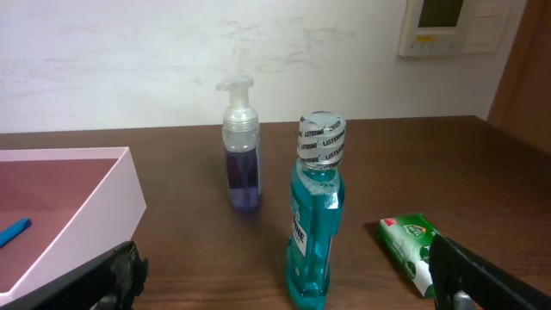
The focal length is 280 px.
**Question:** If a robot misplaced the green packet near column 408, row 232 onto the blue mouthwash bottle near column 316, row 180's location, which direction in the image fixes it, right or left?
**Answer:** right

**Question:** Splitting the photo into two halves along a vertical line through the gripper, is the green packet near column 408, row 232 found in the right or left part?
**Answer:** right

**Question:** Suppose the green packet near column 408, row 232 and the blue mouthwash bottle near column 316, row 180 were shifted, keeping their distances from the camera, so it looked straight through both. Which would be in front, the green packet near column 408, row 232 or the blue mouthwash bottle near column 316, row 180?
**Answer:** the blue mouthwash bottle

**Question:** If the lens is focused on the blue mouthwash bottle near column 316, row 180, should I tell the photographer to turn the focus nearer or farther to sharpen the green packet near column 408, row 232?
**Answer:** farther

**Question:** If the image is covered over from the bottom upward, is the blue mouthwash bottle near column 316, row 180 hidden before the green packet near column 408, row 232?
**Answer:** no

